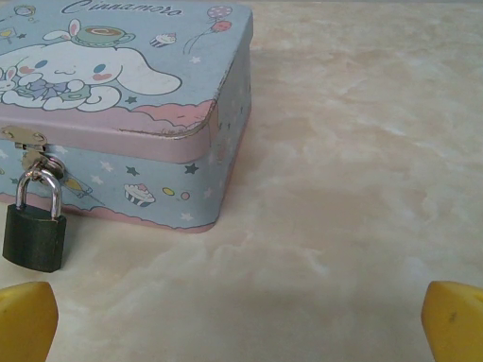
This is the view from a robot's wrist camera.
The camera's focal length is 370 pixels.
Is the claim 'the Cinnamoroll tin seen at (96, 90) is not on the right side of the photo' correct?
Answer:
yes
Which side of the frame should the arm head for if it wants to avoid the padlock seen at (34, 233): right or left?
Answer:
right
Say someone nudges the padlock seen at (34, 233) straight away from the middle of the picture. Would it slide right or left?
Answer:
left
